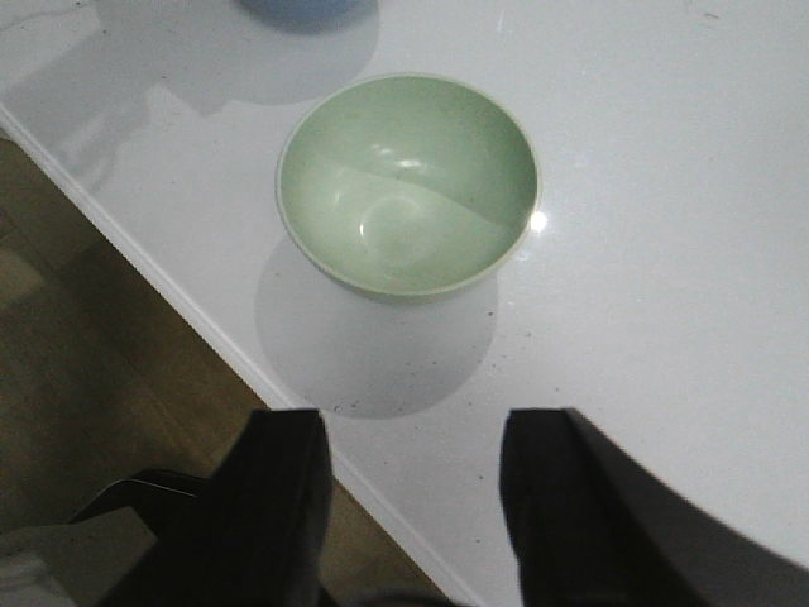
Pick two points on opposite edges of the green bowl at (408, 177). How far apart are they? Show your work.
True size ~ 12.8 cm
Edges: (277, 185), (537, 185)
Size in pixels = 537 - 277 = 260 px
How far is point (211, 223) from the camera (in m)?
0.372
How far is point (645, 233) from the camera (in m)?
0.372
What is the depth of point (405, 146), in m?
0.358
